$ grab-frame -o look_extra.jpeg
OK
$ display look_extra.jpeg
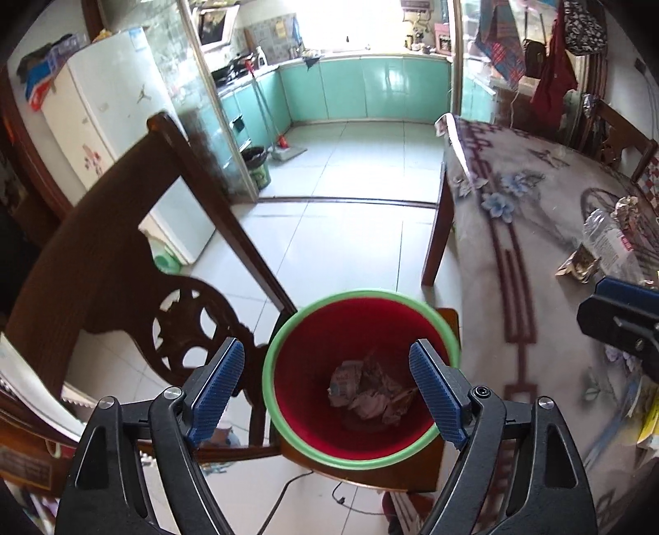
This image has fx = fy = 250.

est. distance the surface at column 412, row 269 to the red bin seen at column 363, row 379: 78.4 cm
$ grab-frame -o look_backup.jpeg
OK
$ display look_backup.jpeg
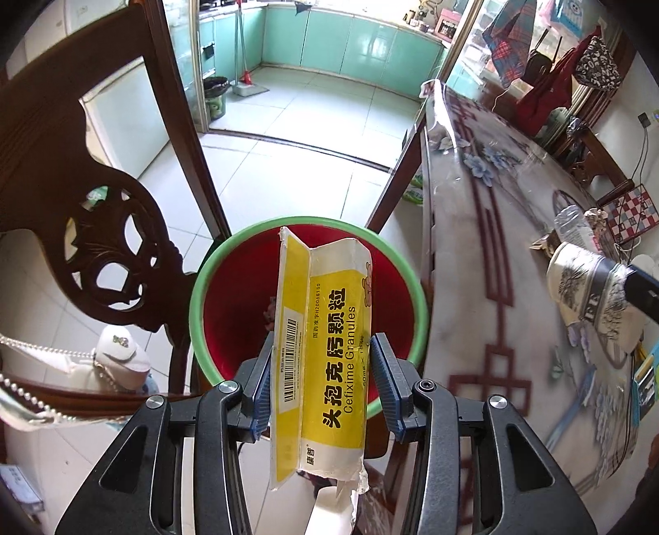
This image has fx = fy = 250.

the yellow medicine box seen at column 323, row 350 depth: 10.6 cm
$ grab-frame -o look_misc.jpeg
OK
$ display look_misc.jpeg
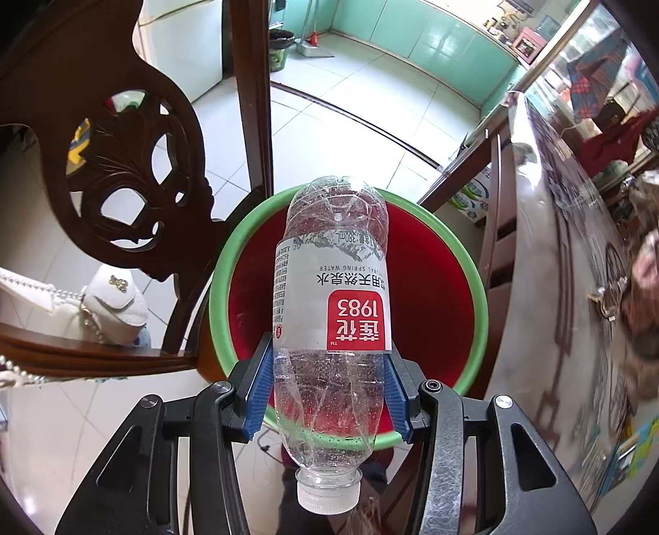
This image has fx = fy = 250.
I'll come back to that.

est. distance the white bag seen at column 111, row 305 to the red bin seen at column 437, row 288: 35.8 cm
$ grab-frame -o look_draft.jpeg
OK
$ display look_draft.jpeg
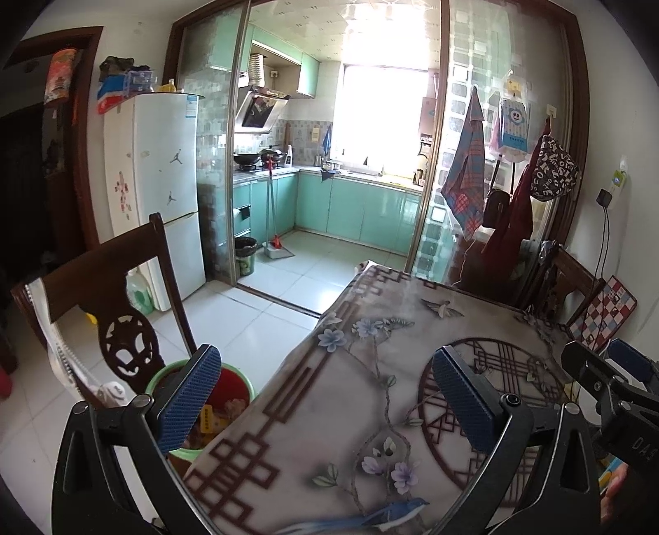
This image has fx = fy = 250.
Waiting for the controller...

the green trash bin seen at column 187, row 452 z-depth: 30.2 cm
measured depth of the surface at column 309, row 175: 272.9 cm
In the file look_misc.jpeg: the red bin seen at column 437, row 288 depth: 26.2 cm
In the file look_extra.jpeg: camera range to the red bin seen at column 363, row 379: 47.2 cm
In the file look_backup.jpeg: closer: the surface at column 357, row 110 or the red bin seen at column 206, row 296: The red bin seen at column 206, row 296
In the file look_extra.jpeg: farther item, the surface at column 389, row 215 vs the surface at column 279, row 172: The surface at column 279, row 172
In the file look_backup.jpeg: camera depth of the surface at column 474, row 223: 23.8 cm
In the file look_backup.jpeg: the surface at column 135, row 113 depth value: 83.4 cm
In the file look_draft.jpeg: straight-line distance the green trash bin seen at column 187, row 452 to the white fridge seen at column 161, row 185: 145.6 cm
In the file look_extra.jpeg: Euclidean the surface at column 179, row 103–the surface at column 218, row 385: 171.2 cm
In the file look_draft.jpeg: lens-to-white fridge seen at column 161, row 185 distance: 123.2 cm
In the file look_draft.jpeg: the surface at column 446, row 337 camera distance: 53.7 cm
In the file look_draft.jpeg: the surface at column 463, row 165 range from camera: 92.7 cm
